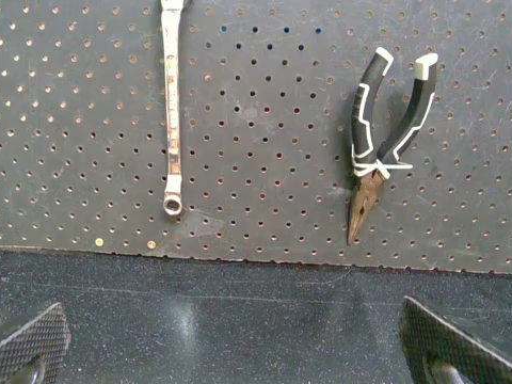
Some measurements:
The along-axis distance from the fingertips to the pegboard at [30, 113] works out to 23 centimeters.
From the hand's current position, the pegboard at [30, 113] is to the left.
